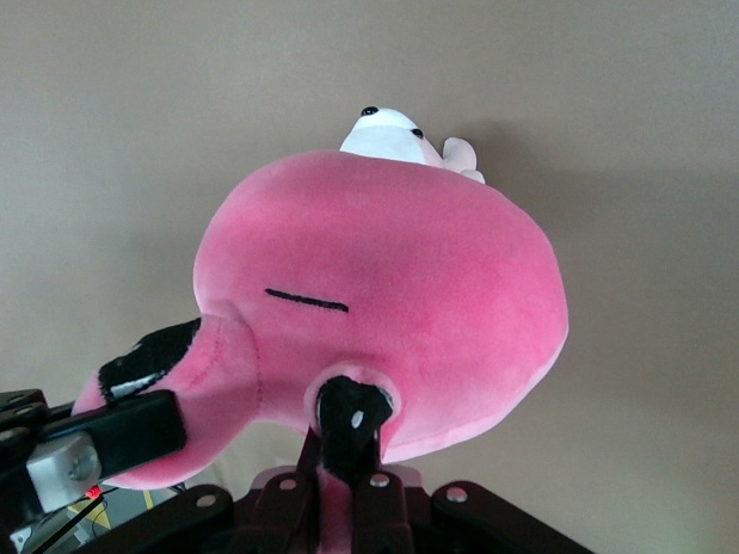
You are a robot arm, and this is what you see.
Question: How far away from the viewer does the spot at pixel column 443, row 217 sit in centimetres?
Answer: 19

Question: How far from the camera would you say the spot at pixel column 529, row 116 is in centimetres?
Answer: 44

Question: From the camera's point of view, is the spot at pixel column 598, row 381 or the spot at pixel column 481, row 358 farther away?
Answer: spot at pixel column 598, row 381

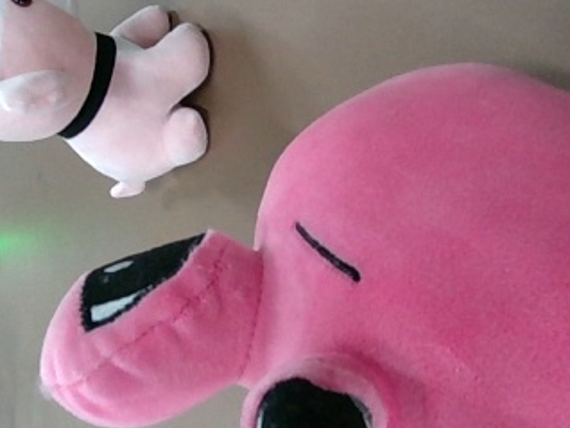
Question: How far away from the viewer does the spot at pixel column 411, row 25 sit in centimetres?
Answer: 34

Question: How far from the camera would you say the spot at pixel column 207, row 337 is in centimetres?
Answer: 18

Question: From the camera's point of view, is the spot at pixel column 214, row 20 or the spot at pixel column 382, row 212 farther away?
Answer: spot at pixel column 214, row 20

